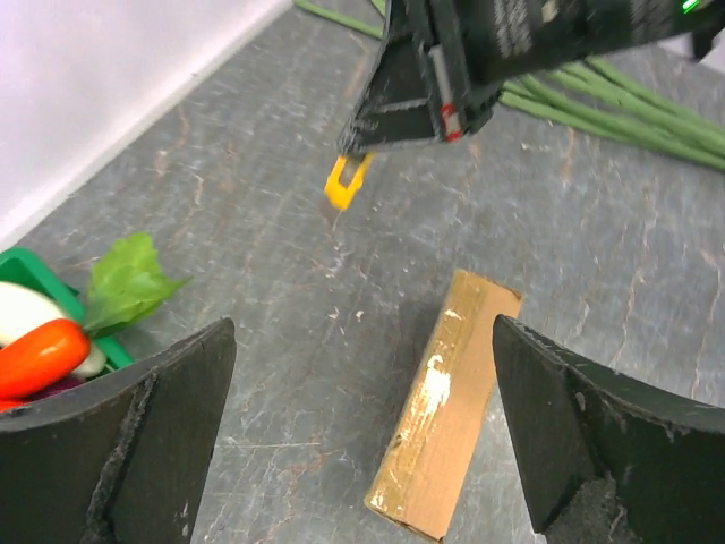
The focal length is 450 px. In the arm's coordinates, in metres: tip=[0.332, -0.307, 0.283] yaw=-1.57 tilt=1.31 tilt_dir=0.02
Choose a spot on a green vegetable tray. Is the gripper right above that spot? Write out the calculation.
Green vegetable tray: pixel (24, 269)
Going straight down, the gripper lands at: (385, 423)
Offset right in the picture ~ -0.327 m
Offset up in the picture ~ 0.130 m
Picture right, in the arm's axes = (cos(yaw), sin(yaw)) = (cos(-1.57), sin(-1.57)) = (0.001, -1.000)
Picture up, in the arm's axes = (-sin(yaw), cos(yaw)) = (1.000, 0.001)
Move = offset right * picture right + offset up * picture up = -0.327 * (0.001, -1.000) + 0.130 * (1.000, 0.001) = (0.130, 0.327) m
Goal = tip + move = (0.332, -0.307) + (0.130, 0.327) = (0.462, 0.020) m
Distance to move = sqrt(0.130**2 + 0.327**2) = 0.352 m
Lined up (within 0.02 m)? 0.352 >= 0.02, so no
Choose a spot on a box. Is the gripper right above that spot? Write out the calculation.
Box: pixel (416, 487)
Going straight down, the gripper lands at: (385, 423)
Offset right in the picture ~ 0.021 m
Offset up in the picture ~ -0.050 m
Picture right, in the arm's axes = (cos(yaw), sin(yaw)) = (cos(-1.57), sin(-1.57)) = (0.001, -1.000)
Picture up, in the arm's axes = (-sin(yaw), cos(yaw)) = (1.000, 0.001)
Move = offset right * picture right + offset up * picture up = 0.021 * (0.001, -1.000) + (-0.050) * (1.000, 0.001) = (-0.050, -0.021) m
Goal = tip + move = (0.332, -0.307) + (-0.050, -0.021) = (0.282, -0.328) m
Distance to move = sqrt((-0.050)**2 + (-0.021)**2) = 0.054 m
Lined up (within 0.02 m)? 0.054 >= 0.02, so no
